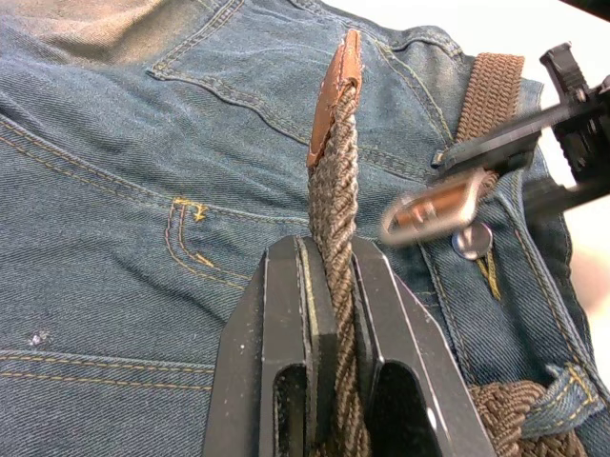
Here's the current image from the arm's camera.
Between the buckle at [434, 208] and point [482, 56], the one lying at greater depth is point [482, 56].
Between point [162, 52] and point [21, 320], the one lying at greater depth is point [162, 52].
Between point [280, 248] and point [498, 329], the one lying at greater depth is point [498, 329].
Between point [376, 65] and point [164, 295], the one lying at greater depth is point [376, 65].
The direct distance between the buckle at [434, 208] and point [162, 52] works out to 0.208 m.
